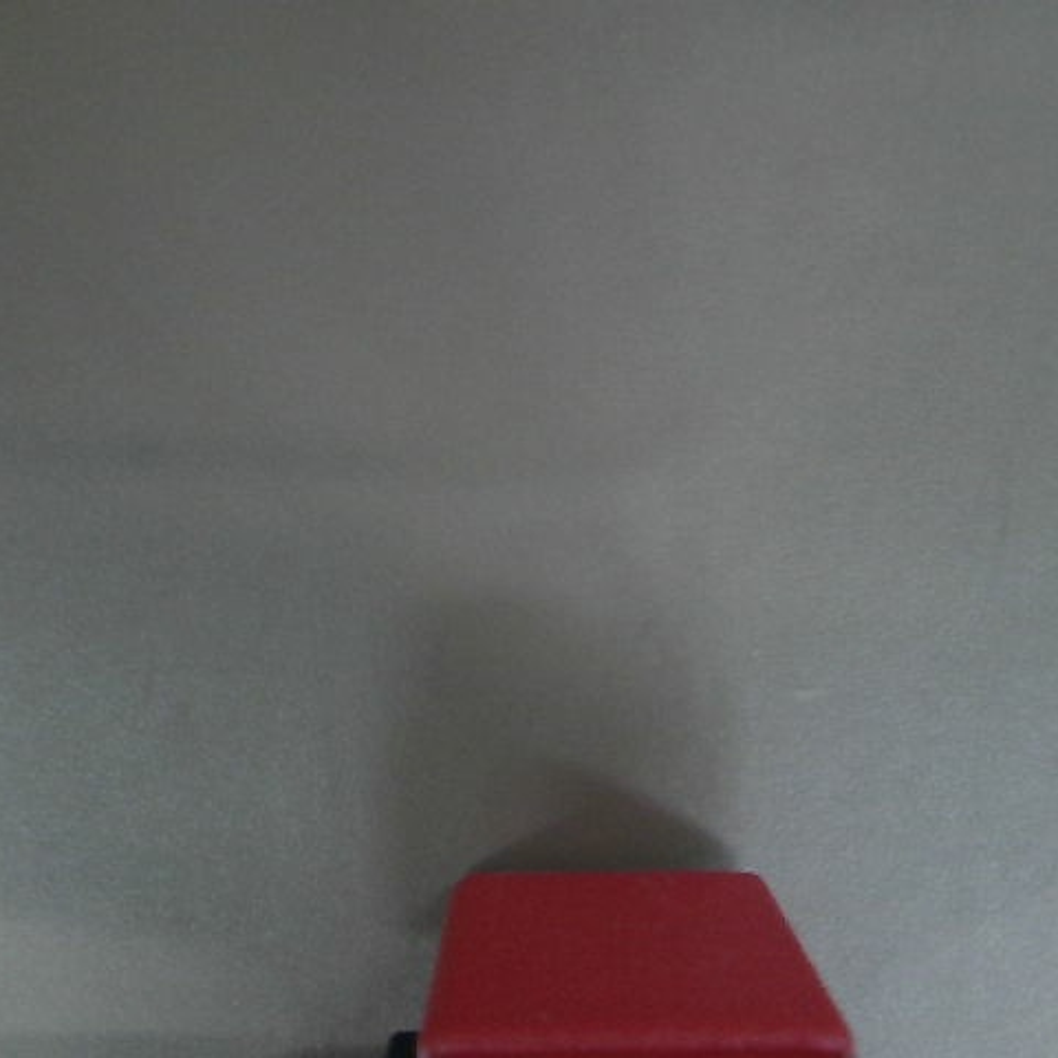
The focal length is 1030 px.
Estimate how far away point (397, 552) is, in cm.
16.1
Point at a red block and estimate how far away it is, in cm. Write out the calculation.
Position in the image: (624, 970)
Edges: (437, 964), (812, 964)
Apparent span = 812 - 437 = 375 px
True span ≈ 4.8 cm
Distance from the camera = focal length * true span / apparent span = 1030 * 4.8 / 375 = 13.2 cm
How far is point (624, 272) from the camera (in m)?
0.16
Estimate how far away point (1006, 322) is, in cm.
16.4
